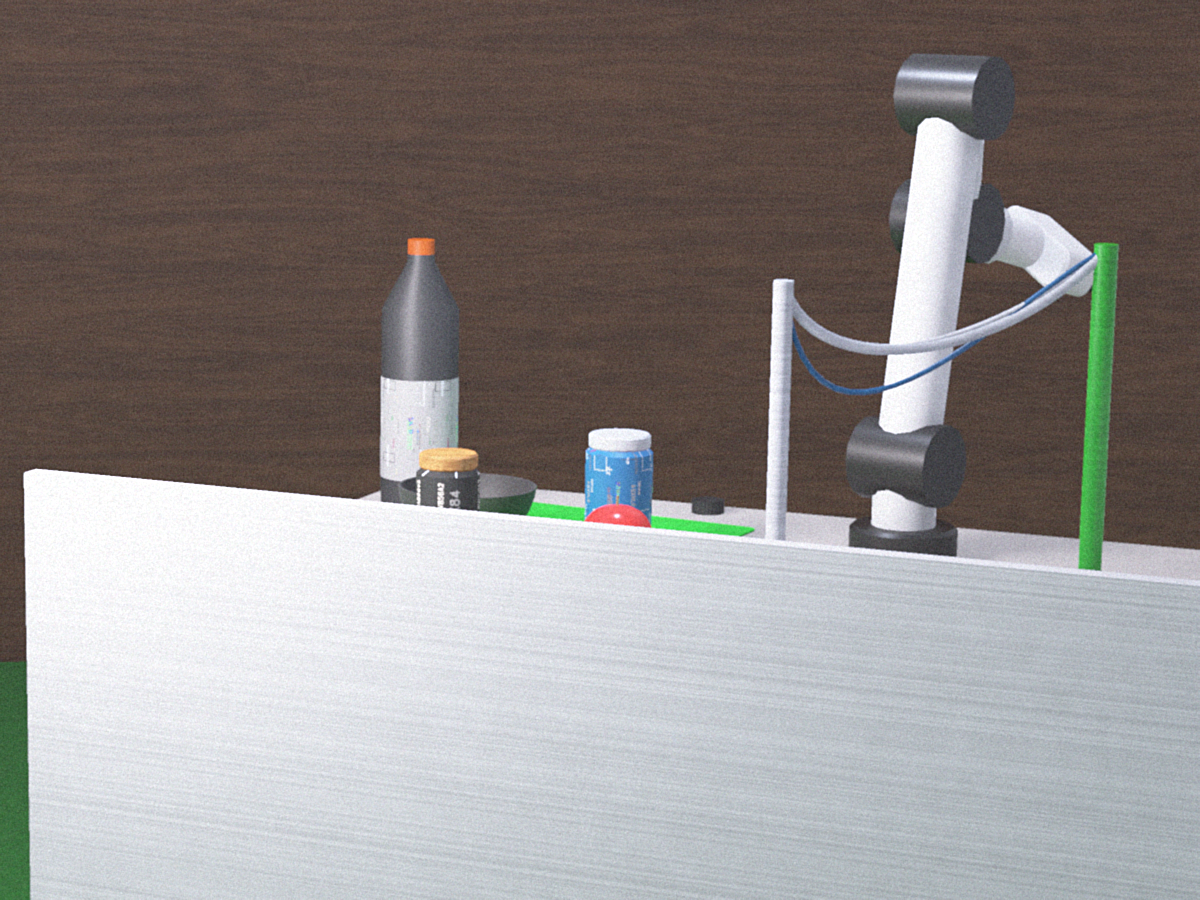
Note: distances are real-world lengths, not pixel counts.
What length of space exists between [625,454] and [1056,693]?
0.761m

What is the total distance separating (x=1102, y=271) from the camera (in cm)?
262.3

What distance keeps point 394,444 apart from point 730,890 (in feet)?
2.978

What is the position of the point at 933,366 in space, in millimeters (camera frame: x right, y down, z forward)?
(317, -79, 2618)

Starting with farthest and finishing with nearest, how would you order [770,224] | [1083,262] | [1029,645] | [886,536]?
[770,224], [886,536], [1083,262], [1029,645]

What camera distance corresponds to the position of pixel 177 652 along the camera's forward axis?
2544mm

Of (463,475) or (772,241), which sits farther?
(772,241)

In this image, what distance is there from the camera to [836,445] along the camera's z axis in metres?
5.683

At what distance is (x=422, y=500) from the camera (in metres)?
2.713

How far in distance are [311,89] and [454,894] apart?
10.332 feet

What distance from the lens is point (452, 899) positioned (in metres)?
2.479

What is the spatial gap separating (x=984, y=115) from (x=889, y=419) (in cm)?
33.5

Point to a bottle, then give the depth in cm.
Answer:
(417, 368), 310.2 cm

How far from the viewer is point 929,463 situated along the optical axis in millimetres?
2897

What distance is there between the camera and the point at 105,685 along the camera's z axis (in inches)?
101.48

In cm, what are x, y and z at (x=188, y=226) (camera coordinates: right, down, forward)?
(-80.7, -43.8, 540.3)

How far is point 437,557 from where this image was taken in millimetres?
2433

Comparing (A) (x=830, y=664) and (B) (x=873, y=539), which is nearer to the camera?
(A) (x=830, y=664)
